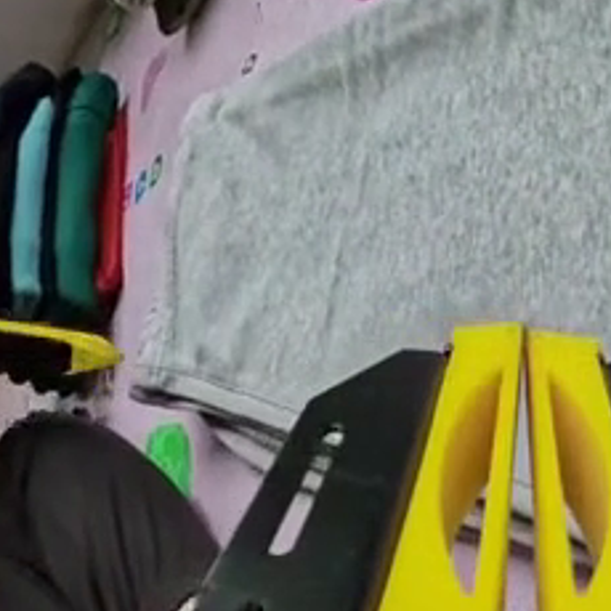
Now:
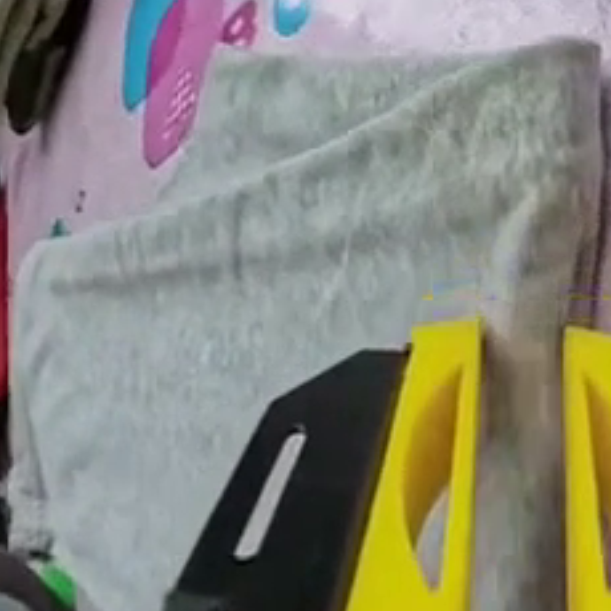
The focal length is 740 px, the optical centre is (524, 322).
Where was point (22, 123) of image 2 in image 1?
[169, 24]
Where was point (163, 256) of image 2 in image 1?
[413, 26]
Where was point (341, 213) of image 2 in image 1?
out of view
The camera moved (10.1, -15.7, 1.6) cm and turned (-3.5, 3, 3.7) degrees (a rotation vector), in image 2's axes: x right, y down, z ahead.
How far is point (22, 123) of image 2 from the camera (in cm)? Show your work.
In image 1: (169, 24)
Lens distortion: too large to triangulate
Depth ≈ 77.9 cm
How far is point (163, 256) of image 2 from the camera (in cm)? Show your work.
In image 1: (413, 26)
Lens distortion: too large to triangulate
Depth ≈ 38.1 cm
